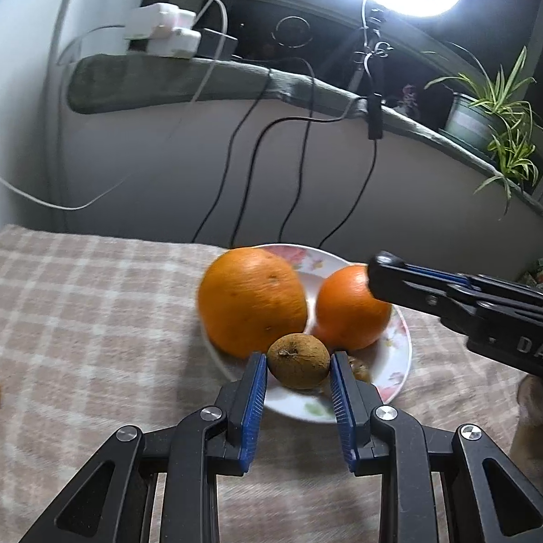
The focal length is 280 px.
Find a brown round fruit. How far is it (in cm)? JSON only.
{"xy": [297, 358], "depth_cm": 11.4}
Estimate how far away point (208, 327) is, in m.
0.163
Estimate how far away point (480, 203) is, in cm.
48.4
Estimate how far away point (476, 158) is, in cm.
41.3
